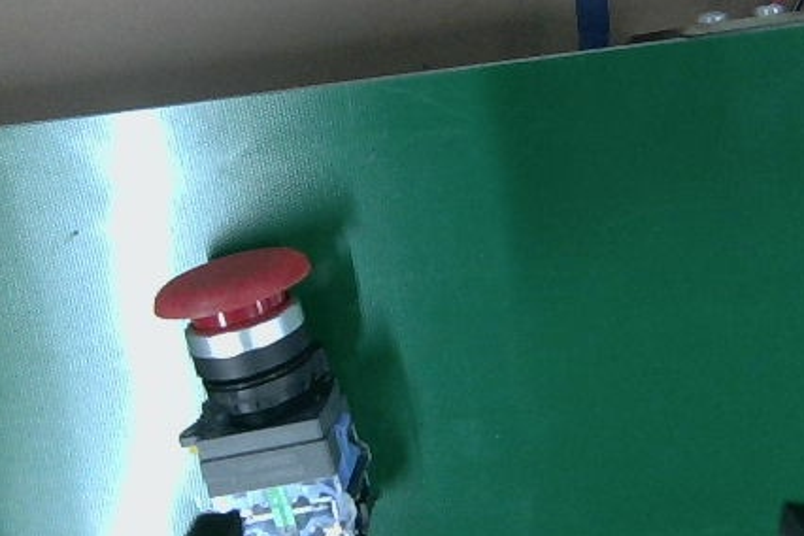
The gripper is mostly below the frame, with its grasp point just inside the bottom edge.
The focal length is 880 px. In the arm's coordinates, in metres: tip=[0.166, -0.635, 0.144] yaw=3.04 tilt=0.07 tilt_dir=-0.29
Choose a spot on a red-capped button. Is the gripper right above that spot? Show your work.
Red-capped button: at (234, 291)
Going straight down, the gripper lands at: (505, 396)
Error right in the picture ~ -0.065 m
Error up in the picture ~ 0.035 m
Picture right, in the arm's axes = (cos(yaw), sin(yaw)) = (cos(3.04), sin(3.04)) = (-0.995, 0.101)
Picture up, in the arm's axes = (-sin(yaw), cos(yaw)) = (-0.101, -0.995)
Move = error right * picture right + error up * picture up = -0.065 * (-0.995, 0.101) + 0.035 * (-0.101, -0.995) = (0.061, -0.041) m
Target = tip + move = (0.166, -0.635) + (0.061, -0.041) = (0.227, -0.676) m
Distance to move = sqrt(0.061**2 + (-0.041)**2) = 0.073 m
Lined up (within 0.02 m)? 0.073 >= 0.02, so no
